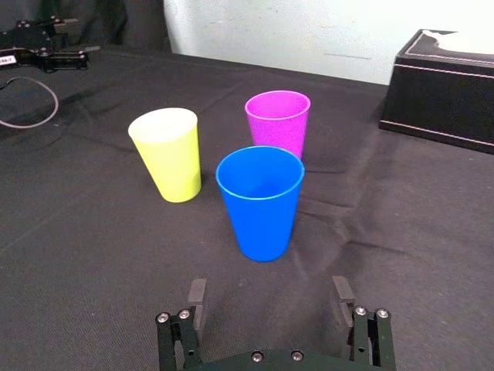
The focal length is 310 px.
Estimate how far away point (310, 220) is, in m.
0.292
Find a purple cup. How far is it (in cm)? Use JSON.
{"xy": [277, 120], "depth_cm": 27.7}
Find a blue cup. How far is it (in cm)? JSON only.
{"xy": [261, 202], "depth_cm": 19.8}
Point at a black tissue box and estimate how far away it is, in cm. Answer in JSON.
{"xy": [448, 93], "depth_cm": 33.9}
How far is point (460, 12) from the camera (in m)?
0.603
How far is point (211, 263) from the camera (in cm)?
26.3
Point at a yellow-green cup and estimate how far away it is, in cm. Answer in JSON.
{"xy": [168, 164], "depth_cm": 28.1}
